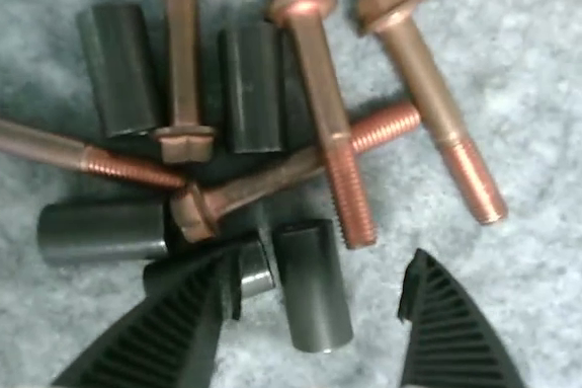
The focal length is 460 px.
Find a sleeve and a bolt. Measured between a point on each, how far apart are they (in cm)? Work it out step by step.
Sleeve: at (311, 301), depth ≈ 12.4 cm
Bolt: at (324, 113), depth ≈ 11.8 cm
Difference in the image plane ≈ 5.0 cm
Depth difference = 12.4 - 11.8 = 0.6 cm
Distance = √(difference in the image plane² + depth difference²) = √(5.0² + 0.6²) = 5.0 cm
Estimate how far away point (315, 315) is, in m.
0.12
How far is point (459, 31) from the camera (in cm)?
13.2
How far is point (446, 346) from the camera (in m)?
0.09
